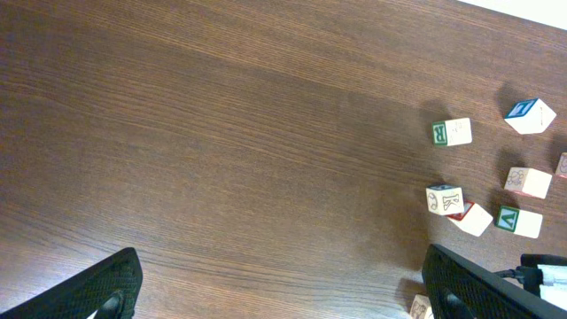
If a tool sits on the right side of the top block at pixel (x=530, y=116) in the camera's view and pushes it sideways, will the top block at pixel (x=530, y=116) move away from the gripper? No
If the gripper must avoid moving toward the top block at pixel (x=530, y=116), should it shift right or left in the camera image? Left
